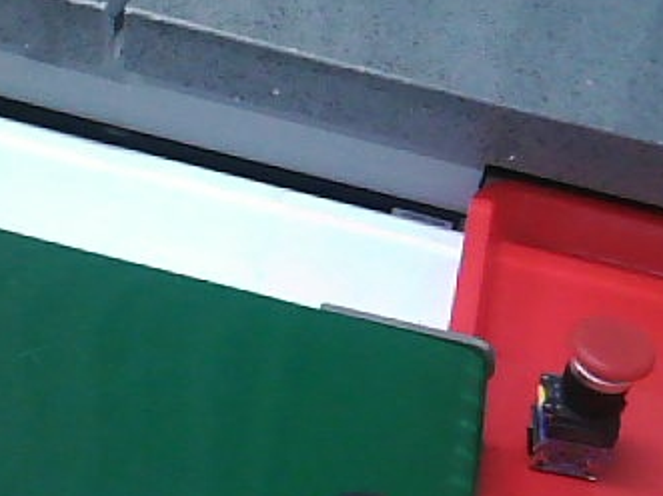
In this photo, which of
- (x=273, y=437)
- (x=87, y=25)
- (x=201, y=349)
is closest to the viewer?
(x=273, y=437)

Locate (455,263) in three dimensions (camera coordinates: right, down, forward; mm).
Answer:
(73, 9, 583)

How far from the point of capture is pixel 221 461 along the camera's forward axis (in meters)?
0.357

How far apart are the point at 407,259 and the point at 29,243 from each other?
9.06 inches

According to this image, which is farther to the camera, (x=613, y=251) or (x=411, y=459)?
(x=613, y=251)

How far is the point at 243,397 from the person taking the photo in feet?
1.255

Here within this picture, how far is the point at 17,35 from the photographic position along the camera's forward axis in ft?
1.868

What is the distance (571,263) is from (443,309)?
0.099 m

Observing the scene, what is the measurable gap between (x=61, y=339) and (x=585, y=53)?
0.373 meters

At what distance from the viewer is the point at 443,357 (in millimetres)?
417

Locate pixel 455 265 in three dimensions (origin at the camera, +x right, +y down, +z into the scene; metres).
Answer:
(0.073, 0.010, 0.581)

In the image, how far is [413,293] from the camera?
21.83 inches

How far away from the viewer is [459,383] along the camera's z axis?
16.05 inches

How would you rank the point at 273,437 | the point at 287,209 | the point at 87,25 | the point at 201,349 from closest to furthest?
the point at 273,437 < the point at 201,349 < the point at 87,25 < the point at 287,209

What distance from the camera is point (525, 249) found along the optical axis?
59.8 cm

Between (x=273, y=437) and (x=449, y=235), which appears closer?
(x=273, y=437)

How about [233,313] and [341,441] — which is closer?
[341,441]

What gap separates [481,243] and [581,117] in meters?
0.087

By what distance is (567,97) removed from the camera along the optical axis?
0.560 m

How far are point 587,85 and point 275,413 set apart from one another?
303mm

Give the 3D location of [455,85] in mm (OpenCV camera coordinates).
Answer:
(68, -89, 548)

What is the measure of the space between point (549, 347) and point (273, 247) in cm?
16.4

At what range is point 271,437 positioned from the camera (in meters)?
0.369
